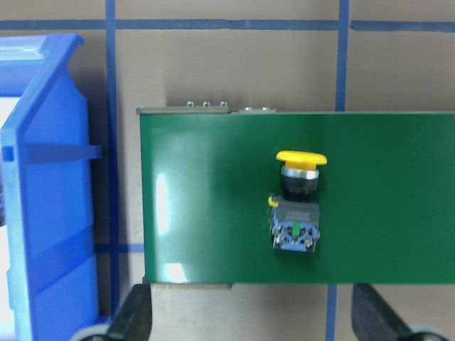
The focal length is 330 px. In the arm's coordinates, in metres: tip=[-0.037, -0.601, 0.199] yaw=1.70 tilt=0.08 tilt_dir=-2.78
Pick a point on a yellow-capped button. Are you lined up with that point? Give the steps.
Yellow-capped button: at (297, 160)
Spot straight below the gripper: (247, 232)
Gap right in the picture ≈ 0.042 m
Gap up in the picture ≈ 0.062 m
Picture right, in the arm's axes = (cos(yaw), sin(yaw)) = (cos(1.70), sin(1.70)) = (-0.129, 0.992)
Picture up, in the arm's axes = (-sin(yaw), cos(yaw)) = (-0.992, -0.129)
Move = gap right · picture right + gap up · picture up = 0.042 · (-0.129, 0.992) + 0.062 · (-0.992, -0.129) = (-0.067, 0.034) m
Target = tip + move = (-0.037, -0.601) + (-0.067, 0.034) = (-0.104, -0.567) m
Length of the move = √((-0.067)² + 0.034²) = 0.075 m
Lined up (within 0.02 m)? 0.075 ≥ 0.02, so no
